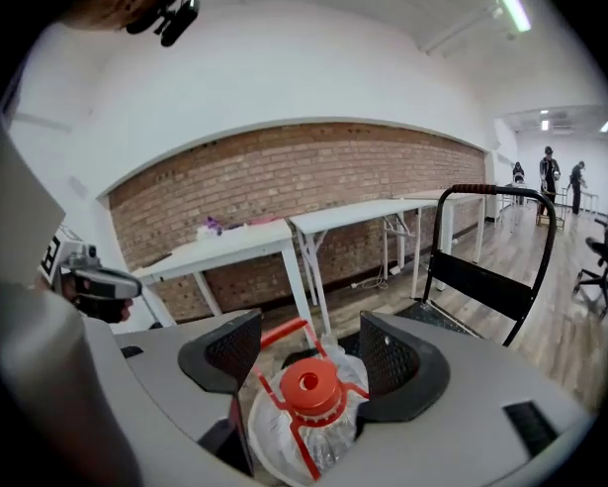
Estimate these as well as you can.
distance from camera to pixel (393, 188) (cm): 123.3
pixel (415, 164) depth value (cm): 121.8
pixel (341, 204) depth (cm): 117.8
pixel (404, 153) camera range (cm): 116.8
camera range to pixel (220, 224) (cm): 103.7
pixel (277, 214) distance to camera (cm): 110.2
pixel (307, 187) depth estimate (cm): 109.6
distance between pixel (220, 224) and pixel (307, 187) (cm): 71.2
